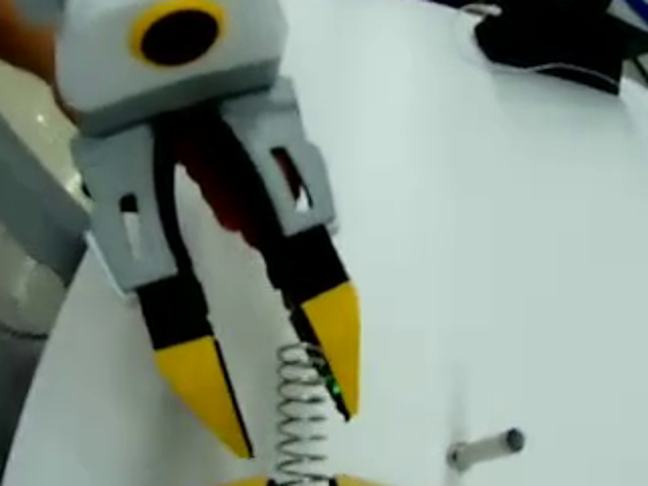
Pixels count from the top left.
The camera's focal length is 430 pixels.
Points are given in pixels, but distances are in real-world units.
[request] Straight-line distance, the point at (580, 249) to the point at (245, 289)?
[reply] Close to 255mm.
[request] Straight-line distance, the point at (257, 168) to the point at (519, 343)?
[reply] Close to 196mm.
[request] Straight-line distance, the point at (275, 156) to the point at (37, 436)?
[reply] Close to 194mm.
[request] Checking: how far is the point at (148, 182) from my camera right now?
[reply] Somewhere near 135mm.
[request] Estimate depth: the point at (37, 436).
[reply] Estimated at 174mm.
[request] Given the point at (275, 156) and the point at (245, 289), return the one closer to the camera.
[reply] The point at (275, 156) is nearer.
